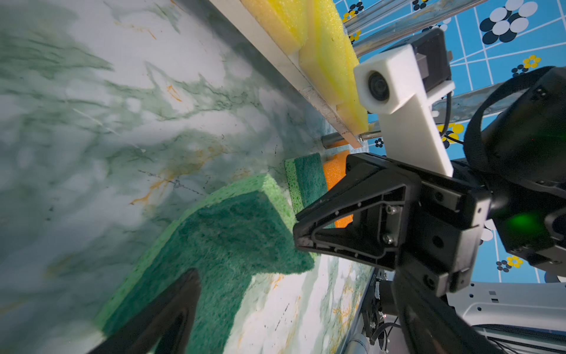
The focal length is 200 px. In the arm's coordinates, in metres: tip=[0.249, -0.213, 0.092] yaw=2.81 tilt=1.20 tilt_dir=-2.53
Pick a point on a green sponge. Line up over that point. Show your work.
Green sponge: at (219, 245)
Going straight down, the gripper lands at: (211, 272)
Gap right in the image ≈ 0.002 m
Gap up in the image ≈ 0.015 m
Image right, in the arm's axes = (cos(yaw), sin(yaw)) = (cos(2.81), sin(2.81)) = (-0.946, 0.326)
Image up, in the arm's axes = (-sin(yaw), cos(yaw)) = (-0.326, -0.946)
Move = gap right × image right + gap up × image up = 0.002 × (-0.946, 0.326) + 0.015 × (-0.326, -0.946) = (-0.007, -0.014) m
New position = tip + move = (0.249, -0.213) + (-0.007, -0.014) = (0.242, -0.227) m
Distance to move = √((-0.007)² + (-0.014)²) = 0.016 m
Lined up to begin with (within 0.02 m)? 0.016 < 0.02, so yes
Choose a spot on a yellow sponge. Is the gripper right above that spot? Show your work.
Yellow sponge: at (280, 15)
Going straight down, the gripper lands at: (211, 272)
Gap right in the image ≈ -0.021 m, ignoring height (the point only appears right of the landing spot because of the viewpoint)
Gap up in the image ≈ 0.145 m
Image right, in the arm's axes = (cos(yaw), sin(yaw)) = (cos(2.81), sin(2.81)) = (-0.946, 0.326)
Image up, in the arm's axes = (-sin(yaw), cos(yaw)) = (-0.326, -0.946)
Move = gap right × image right + gap up × image up = -0.021 × (-0.946, 0.326) + 0.145 × (-0.326, -0.946) = (-0.027, -0.144) m
New position = tip + move = (0.249, -0.213) + (-0.027, -0.144) = (0.222, -0.357) m
Distance to move = √((-0.027)² + (-0.144)²) = 0.147 m
Lined up (within 0.02 m)? 0.147 ≥ 0.02, so no
